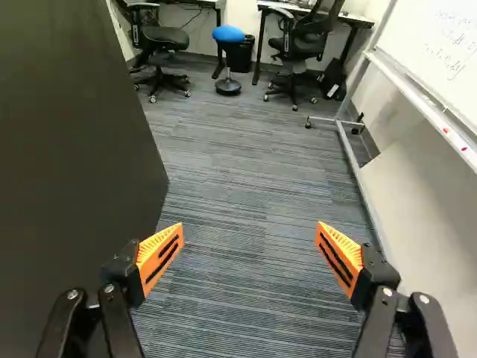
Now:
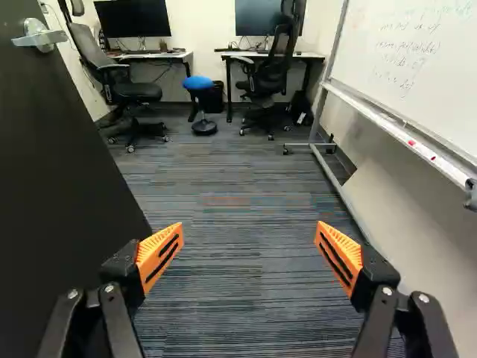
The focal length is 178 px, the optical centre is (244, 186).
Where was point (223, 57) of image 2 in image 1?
[259, 7]
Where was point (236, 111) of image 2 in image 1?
[263, 74]
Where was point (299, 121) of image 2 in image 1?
[329, 94]
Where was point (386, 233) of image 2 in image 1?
[393, 219]
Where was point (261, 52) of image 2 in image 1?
[303, 7]
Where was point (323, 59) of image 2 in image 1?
[372, 24]
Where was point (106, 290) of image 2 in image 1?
on the gripper
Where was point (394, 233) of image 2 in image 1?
[401, 220]
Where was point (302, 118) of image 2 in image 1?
[334, 91]
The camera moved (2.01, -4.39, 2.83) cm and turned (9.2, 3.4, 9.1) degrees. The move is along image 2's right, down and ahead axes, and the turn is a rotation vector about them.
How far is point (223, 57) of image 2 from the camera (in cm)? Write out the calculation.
Match in image 1: (259, 7)
Lens distortion: small
Without the rotation = (259, 7) rotated by (-9.2, -3.4, -9.1) degrees = (224, 57)
Parallax in x = 224 − 223 = 1 px, too small to triangulate
Estimated depth ≈ 196.7 cm
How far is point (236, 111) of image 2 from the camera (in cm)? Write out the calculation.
Match in image 1: (263, 74)
Lens distortion: small
Without the rotation = (263, 74) rotated by (-9.2, -3.4, -9.1) degrees = (237, 110)
Parallax in x = 237 − 236 = 1 px, too small to triangulate
Estimated depth ≈ 287.6 cm
